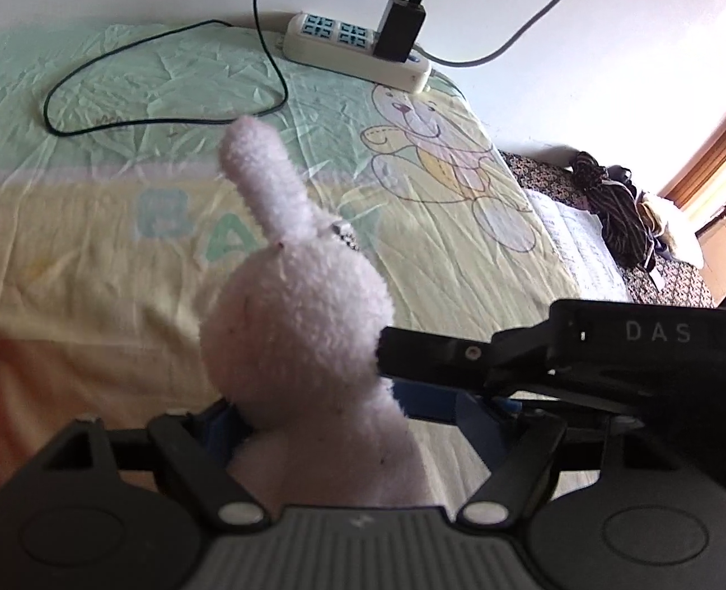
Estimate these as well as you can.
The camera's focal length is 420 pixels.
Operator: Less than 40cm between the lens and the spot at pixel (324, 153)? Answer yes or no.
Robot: Yes.
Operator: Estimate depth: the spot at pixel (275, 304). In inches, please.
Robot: 4.4
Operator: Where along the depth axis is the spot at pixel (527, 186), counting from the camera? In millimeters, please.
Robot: 672
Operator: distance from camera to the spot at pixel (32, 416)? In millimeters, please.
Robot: 140
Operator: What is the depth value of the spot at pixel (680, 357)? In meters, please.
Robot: 0.082
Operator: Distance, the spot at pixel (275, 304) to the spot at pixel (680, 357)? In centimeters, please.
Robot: 10.9
